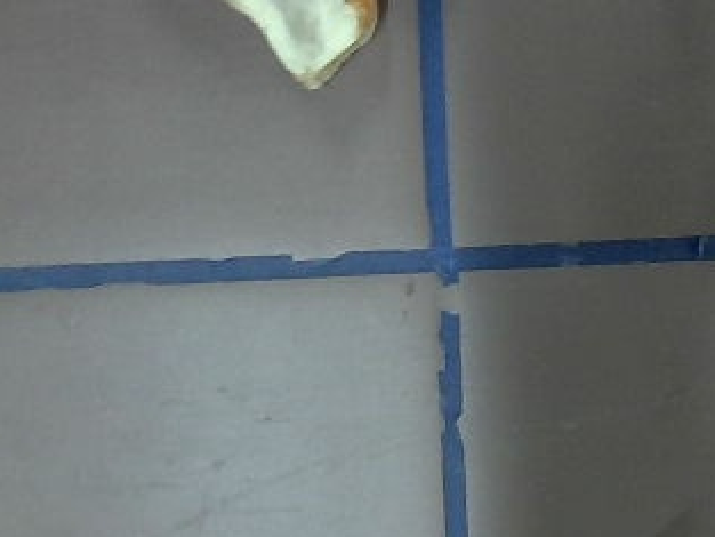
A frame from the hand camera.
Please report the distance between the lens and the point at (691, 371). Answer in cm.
43.6 centimetres
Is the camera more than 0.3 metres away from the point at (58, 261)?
yes
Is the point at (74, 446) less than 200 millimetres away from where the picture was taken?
no
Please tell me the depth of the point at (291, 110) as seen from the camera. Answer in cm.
44.1 centimetres
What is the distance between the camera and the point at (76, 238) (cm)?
45.7 centimetres
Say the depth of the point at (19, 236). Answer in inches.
18.1 inches
